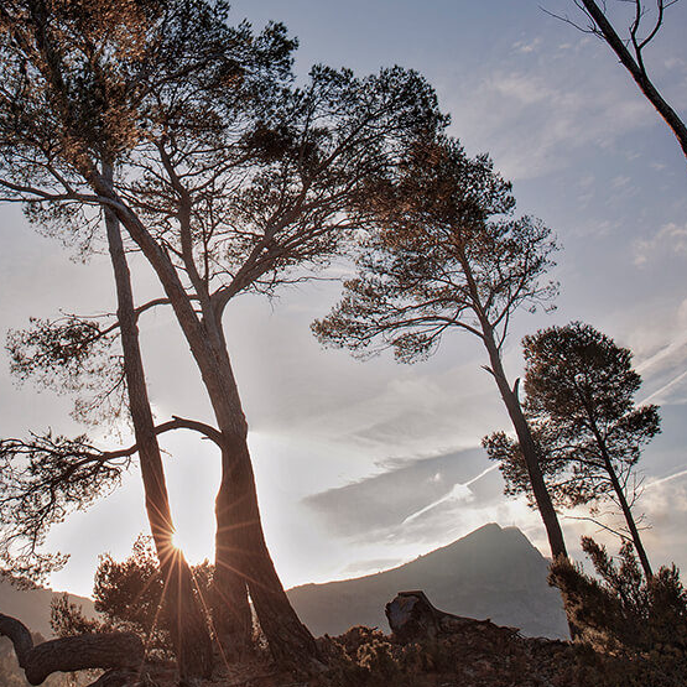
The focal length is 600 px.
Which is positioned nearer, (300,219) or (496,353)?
(300,219)

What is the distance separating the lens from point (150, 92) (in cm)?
957

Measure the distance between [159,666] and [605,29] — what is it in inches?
511

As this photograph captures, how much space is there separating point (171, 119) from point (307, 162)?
2553 mm

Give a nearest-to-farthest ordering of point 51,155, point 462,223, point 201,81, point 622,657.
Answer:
point 622,657, point 51,155, point 201,81, point 462,223

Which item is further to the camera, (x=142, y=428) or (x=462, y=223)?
(x=462, y=223)

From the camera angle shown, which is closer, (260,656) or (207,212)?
(260,656)

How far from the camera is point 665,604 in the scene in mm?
7635

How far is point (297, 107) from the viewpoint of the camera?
34.7 ft

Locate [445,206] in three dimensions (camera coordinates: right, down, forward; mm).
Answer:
(1752, -2605, 11680)

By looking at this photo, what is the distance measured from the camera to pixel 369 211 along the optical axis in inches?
444

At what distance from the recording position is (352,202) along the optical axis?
11.1 meters

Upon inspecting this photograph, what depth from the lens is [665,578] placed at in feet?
26.0

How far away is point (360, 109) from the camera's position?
10.7 m

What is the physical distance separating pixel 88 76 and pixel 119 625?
12330mm

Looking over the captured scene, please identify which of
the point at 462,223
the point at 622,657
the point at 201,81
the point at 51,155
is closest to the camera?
the point at 622,657

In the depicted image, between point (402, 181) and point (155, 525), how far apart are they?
735 cm

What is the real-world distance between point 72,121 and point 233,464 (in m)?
5.62

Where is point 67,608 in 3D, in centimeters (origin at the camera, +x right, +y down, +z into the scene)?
(-683, 649, 1375)

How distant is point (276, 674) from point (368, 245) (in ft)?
29.0

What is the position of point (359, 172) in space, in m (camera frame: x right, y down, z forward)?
(0.17, -3.10, 10.90)

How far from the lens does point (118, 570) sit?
47.1ft

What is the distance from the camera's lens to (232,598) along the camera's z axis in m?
9.50
